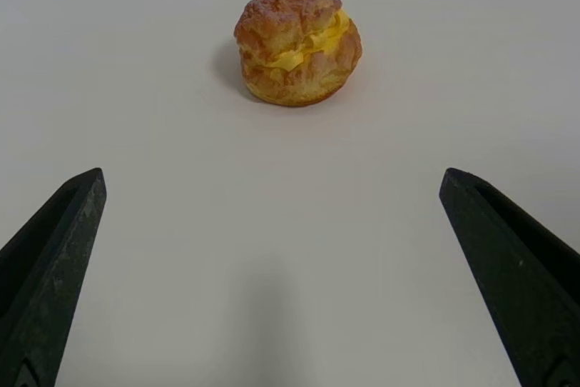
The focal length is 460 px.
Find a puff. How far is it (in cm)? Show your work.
Location: (297, 41)
Edges: (243, 10), (346, 81)
Apparent span = sqrt((346 - 243)**2 + (81 - 10)**2) = 125 px
Real span ~ 7.5 cm
Depth = focal length * real span / apparent span = 460 * 7.5 / 125 = 27.6 cm
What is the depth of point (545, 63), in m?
0.298
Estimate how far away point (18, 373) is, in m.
0.073
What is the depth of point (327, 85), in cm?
27.7
